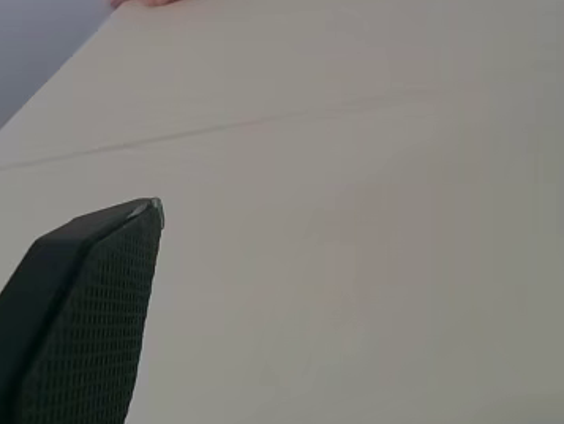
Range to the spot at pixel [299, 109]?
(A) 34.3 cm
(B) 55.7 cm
A
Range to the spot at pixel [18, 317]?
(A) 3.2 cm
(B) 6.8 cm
B
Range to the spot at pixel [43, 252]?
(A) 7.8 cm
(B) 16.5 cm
A
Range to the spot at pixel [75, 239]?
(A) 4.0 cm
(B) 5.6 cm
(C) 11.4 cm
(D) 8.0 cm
D
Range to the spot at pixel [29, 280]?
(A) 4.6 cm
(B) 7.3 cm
B
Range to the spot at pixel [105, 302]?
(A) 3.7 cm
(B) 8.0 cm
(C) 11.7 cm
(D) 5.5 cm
B
